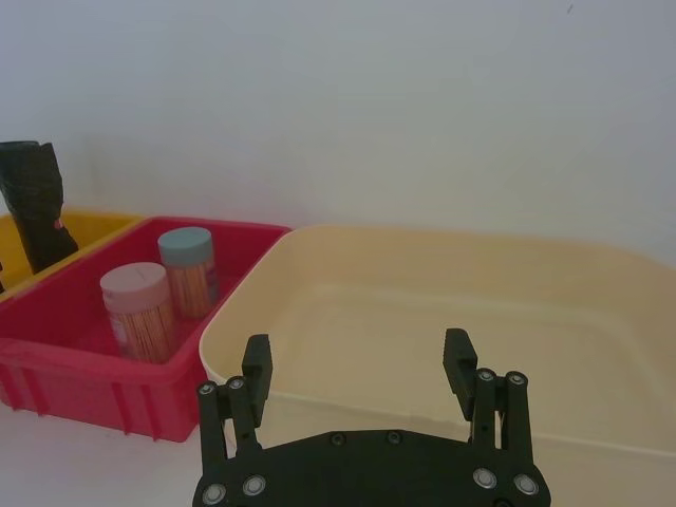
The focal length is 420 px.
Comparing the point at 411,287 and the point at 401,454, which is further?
the point at 411,287

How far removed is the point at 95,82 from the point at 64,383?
0.340 metres

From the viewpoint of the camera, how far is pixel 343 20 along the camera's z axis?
377mm

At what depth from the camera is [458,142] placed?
0.400m

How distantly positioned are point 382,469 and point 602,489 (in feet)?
0.499

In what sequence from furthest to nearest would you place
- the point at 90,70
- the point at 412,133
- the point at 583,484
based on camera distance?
1. the point at 90,70
2. the point at 412,133
3. the point at 583,484

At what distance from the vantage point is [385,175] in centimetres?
43.0

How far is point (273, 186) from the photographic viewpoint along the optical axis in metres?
0.462

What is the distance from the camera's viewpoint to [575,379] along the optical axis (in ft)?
1.141

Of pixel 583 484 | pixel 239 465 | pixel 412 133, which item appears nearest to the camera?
pixel 239 465

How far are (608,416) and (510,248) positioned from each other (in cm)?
16.8

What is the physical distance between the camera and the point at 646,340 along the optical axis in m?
0.373

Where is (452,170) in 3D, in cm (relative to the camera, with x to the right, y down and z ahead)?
(11.3, -8.1, 41.2)

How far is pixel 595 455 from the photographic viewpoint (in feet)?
0.597

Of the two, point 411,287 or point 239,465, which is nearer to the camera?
point 239,465

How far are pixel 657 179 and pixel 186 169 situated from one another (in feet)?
1.562

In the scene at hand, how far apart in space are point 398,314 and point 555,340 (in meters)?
0.150

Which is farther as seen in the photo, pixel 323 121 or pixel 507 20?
pixel 323 121

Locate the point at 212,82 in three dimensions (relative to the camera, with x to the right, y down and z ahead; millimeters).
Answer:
(-130, -176, 429)

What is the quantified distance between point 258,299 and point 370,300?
0.461 ft

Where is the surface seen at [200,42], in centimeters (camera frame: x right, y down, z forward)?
(-13.9, -21.1, 41.5)

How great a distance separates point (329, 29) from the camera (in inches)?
15.08

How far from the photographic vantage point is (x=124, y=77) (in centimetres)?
44.8
